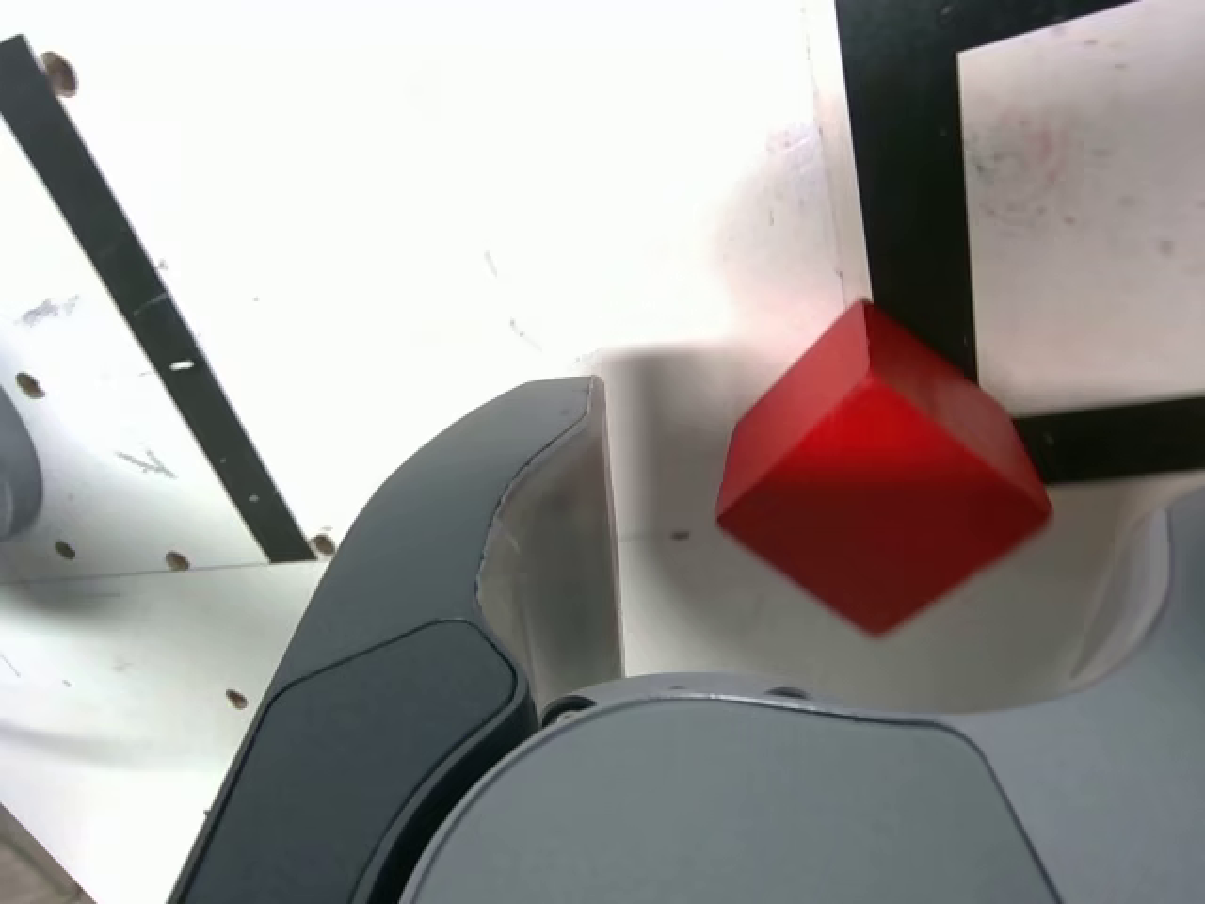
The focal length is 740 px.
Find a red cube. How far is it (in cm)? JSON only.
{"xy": [882, 473], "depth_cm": 12.1}
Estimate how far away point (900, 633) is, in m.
0.18
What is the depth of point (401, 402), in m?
0.19
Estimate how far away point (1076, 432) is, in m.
0.15
